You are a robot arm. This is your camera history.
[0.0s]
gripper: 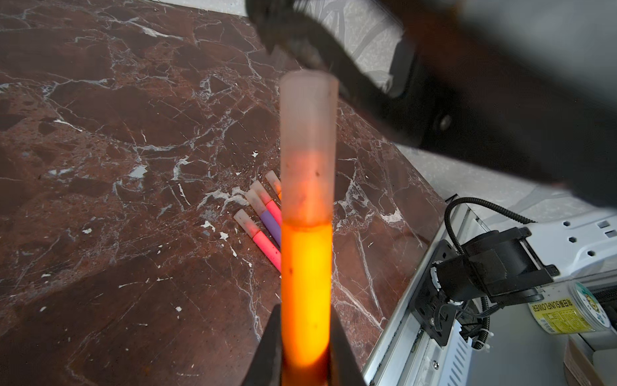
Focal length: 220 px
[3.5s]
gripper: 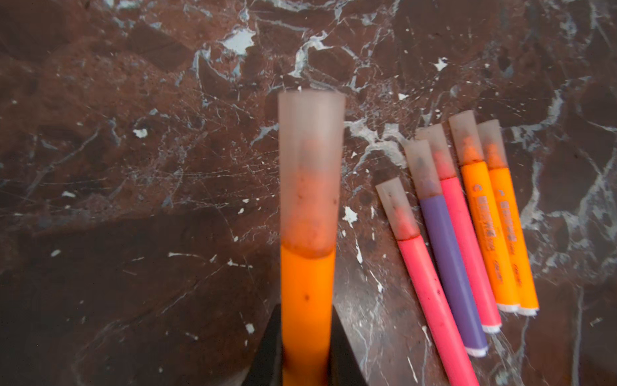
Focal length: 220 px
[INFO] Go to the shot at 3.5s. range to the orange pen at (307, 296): 6 cm
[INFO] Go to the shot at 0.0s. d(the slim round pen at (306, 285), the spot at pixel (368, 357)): 29 cm
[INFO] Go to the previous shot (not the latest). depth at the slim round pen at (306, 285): 6 cm
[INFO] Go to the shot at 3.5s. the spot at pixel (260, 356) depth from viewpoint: 7 cm
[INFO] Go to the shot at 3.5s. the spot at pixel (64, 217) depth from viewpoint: 11 cm
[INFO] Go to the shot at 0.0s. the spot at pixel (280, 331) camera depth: 7 cm
